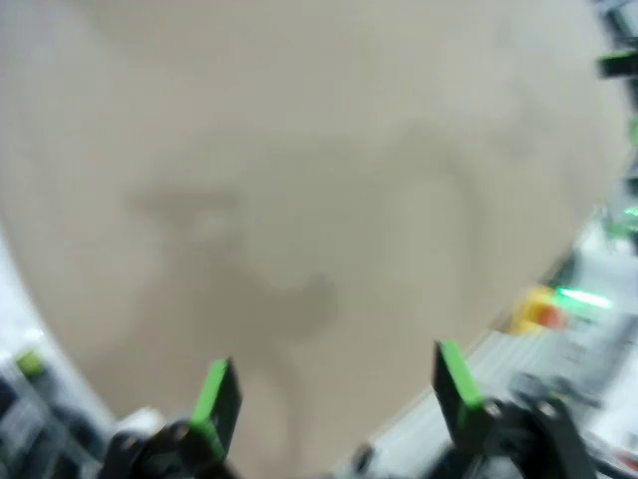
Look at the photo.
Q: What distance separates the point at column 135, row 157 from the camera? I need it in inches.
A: 9.0 in
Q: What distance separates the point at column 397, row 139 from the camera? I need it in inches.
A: 11.9 in
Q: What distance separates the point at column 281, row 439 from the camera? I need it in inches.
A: 11.2 in
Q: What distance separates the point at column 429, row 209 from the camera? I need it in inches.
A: 12.6 in
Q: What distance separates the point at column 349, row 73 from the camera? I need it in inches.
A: 11.1 in
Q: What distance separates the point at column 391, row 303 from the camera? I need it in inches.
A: 12.4 in
